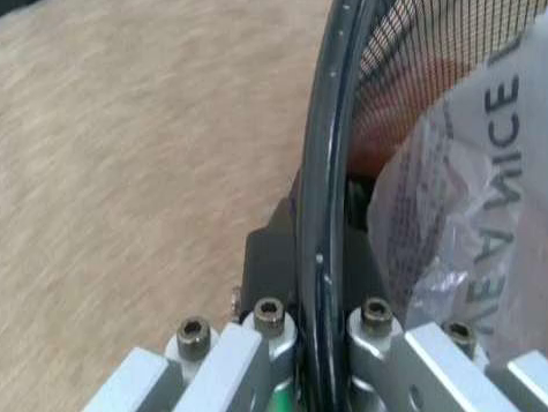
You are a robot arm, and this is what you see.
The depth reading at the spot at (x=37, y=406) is 29.7 cm.
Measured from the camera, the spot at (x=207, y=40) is 35.4 cm away.
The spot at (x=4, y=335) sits 30.0 cm from the camera.
